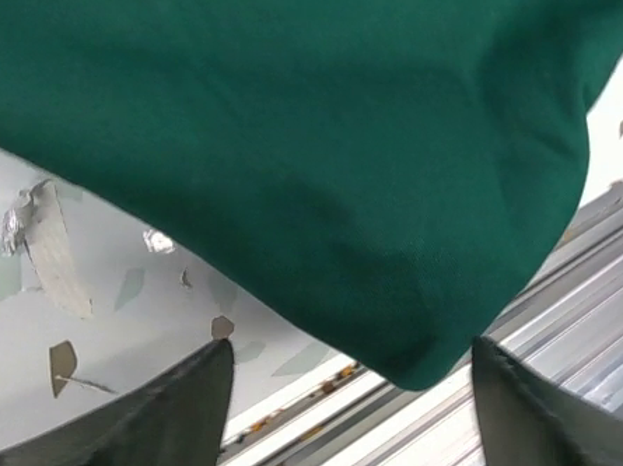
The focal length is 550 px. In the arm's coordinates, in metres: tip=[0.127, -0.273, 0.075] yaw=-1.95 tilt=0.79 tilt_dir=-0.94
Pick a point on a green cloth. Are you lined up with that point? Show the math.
Green cloth: pixel (340, 104)
Where the gripper would land if lowered straight down: (349, 344)
Gap right in the image ≈ -0.004 m
Gap up in the image ≈ 0.063 m
Image right, in the arm's axes = (cos(yaw), sin(yaw)) = (cos(-1.95), sin(-1.95)) = (-0.370, -0.929)
Image up, in the arm's axes = (-sin(yaw), cos(yaw)) = (0.929, -0.370)
Move = gap right × image right + gap up × image up = -0.004 × (-0.370, -0.929) + 0.063 × (0.929, -0.370) = (0.060, -0.020) m
New position = tip + move = (0.127, -0.273) + (0.060, -0.020) = (0.187, -0.293) m
Distance to move = √(0.060² + (-0.020)²) = 0.063 m
Lined up (within 0.02 m)? 0.063 ≥ 0.02, so no
